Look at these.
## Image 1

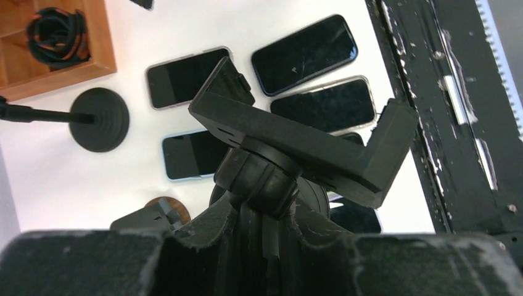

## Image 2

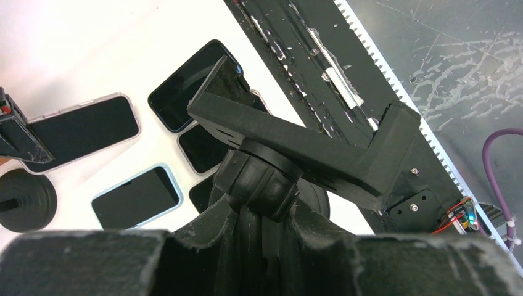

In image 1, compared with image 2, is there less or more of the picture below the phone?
More.
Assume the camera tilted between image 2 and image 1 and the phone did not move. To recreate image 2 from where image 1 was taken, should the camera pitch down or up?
Up.
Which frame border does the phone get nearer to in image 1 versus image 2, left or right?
Right.
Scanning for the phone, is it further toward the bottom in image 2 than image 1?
Yes.
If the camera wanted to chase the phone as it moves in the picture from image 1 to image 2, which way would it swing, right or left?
Left.
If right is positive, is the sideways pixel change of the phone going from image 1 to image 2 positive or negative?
Negative.
